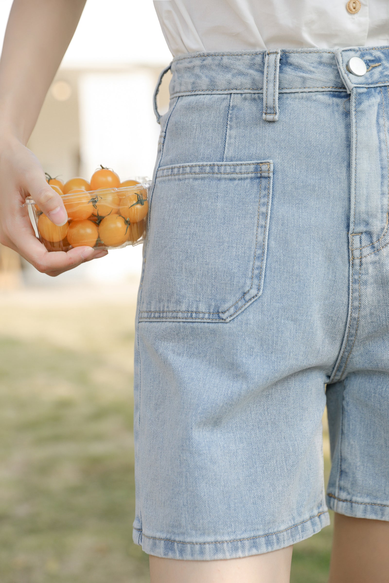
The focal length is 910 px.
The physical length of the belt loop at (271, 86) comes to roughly six centimetres.
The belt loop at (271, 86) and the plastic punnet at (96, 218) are twenty-two centimetres apart.
